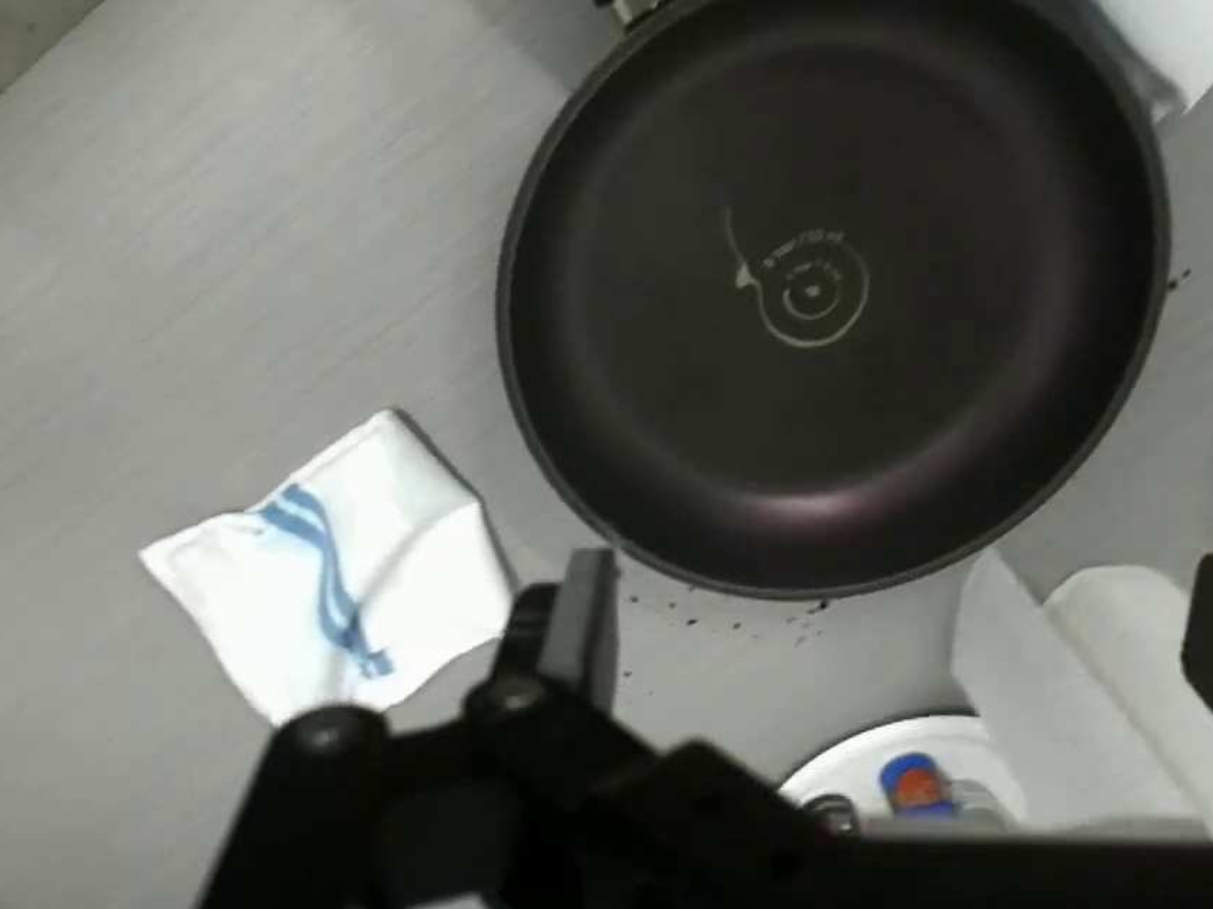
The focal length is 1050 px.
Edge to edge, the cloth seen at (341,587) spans 6.7 in.
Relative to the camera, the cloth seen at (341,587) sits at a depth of 21.7 in.
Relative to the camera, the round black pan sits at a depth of 19.6 in.
